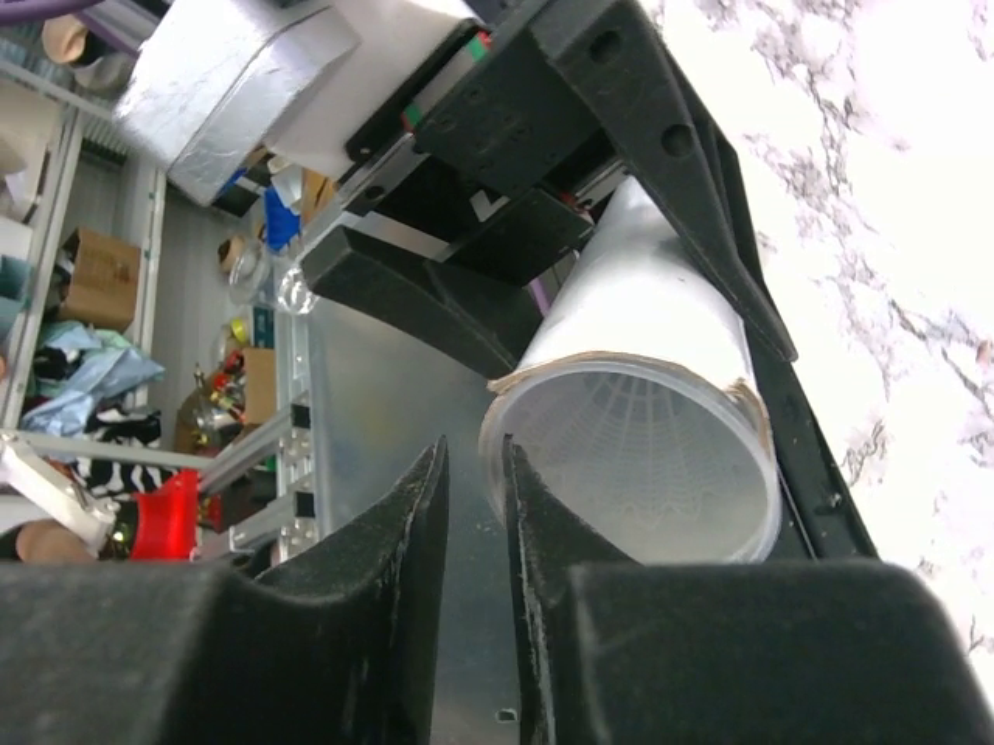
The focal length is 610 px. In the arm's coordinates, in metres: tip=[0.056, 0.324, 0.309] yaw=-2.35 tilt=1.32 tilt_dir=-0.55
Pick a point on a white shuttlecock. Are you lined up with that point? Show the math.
White shuttlecock: at (660, 489)
Going straight down, the gripper lands at: (823, 538)
Error right in the picture ~ 0.028 m (measured parallel to the ground, though from here the point appears left of the landing spot)
Error up in the picture ~ -0.007 m (measured parallel to the ground, though from here the point appears above the landing spot)
Picture right, in the arm's axes = (cos(yaw), sin(yaw)) = (cos(-2.35), sin(-2.35)) = (-0.703, -0.711)
Picture up, in the arm's axes = (-sin(yaw), cos(yaw)) = (0.711, -0.703)
Move = error right * picture right + error up * picture up = 0.028 * (-0.703, -0.711) + (-0.007) * (0.711, -0.703) = (-0.025, -0.015) m
Goal = tip + move = (0.056, 0.324) + (-0.025, -0.015) = (0.031, 0.309) m
Length of the move = sqrt((-0.025)**2 + (-0.015)**2) = 0.029 m
Lined up (within 0.02 m)? 0.029 >= 0.02, so no
